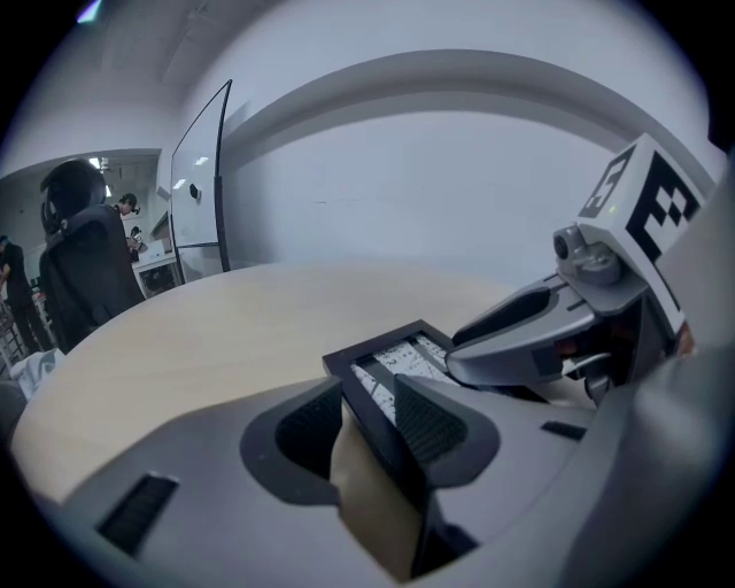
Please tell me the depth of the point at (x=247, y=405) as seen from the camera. about 6.2 centimetres
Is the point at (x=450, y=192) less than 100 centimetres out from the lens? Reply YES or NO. YES
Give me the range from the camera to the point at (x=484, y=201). about 47.4 centimetres
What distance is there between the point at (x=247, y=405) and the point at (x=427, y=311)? about 26.7 centimetres
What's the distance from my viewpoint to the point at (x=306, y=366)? about 16.9 centimetres
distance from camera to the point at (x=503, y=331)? about 9.2 centimetres
